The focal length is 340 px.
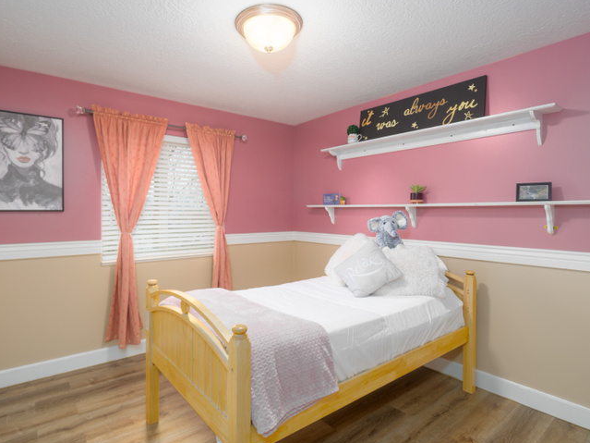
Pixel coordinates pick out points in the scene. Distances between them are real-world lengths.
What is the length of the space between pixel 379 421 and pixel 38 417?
7.80ft

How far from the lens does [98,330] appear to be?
3063mm

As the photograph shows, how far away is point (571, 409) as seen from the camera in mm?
2486

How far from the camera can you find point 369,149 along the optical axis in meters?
3.72

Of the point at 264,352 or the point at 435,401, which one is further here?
the point at 435,401

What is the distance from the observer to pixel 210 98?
11.4 feet

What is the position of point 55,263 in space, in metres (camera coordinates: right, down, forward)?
(-2.13, 0.37, 2.86)

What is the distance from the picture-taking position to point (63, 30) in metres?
2.16

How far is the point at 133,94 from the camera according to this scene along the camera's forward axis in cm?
324

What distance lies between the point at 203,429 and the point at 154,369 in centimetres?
51

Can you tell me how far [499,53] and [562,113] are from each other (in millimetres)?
629

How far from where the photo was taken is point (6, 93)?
2627mm

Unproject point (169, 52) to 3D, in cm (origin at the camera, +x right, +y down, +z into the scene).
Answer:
(-95, -126, 248)

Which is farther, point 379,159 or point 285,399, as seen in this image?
point 379,159

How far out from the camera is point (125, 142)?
3.14 metres

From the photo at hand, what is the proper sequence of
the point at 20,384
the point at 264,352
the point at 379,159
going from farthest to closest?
the point at 379,159 > the point at 20,384 > the point at 264,352

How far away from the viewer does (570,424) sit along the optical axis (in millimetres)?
2472

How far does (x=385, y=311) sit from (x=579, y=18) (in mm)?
2166

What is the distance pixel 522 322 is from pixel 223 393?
7.73ft

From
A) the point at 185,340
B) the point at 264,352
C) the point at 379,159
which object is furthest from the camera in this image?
the point at 379,159

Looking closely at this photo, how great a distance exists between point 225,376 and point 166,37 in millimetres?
2182

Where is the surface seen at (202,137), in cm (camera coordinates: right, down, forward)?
(-103, -92, 367)

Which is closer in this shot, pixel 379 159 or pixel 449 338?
pixel 449 338
